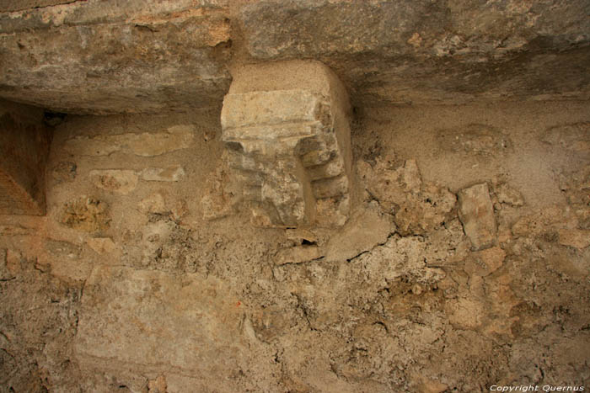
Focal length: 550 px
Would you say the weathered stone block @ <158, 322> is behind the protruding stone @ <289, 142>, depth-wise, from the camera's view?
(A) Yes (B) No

(A) Yes

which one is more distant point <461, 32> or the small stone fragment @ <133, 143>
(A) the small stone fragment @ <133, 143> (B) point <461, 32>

(A) the small stone fragment @ <133, 143>

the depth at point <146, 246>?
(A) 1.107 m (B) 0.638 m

(A) 1.107 m

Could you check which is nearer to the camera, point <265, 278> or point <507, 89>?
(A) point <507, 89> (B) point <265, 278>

(A) point <507, 89>

